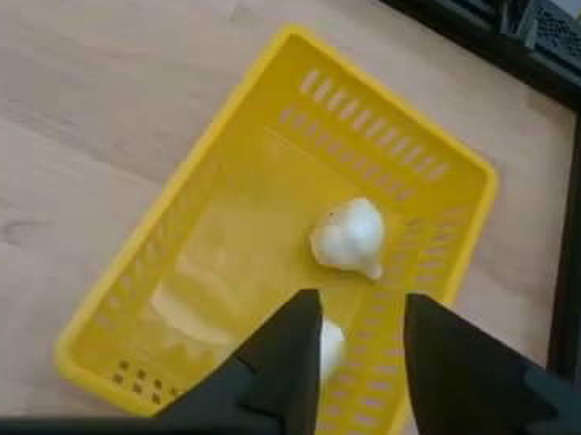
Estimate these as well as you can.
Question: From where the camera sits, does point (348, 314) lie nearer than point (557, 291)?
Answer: yes

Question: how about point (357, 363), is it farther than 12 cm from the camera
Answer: yes

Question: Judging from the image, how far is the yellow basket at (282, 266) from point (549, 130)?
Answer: 20.2 cm

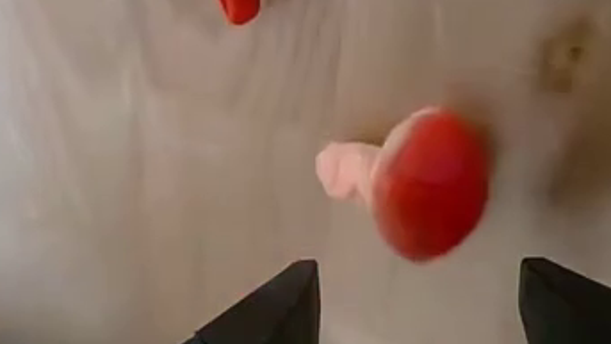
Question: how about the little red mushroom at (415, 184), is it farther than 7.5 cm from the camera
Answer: yes

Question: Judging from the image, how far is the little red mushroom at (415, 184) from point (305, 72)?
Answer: 3.5 cm

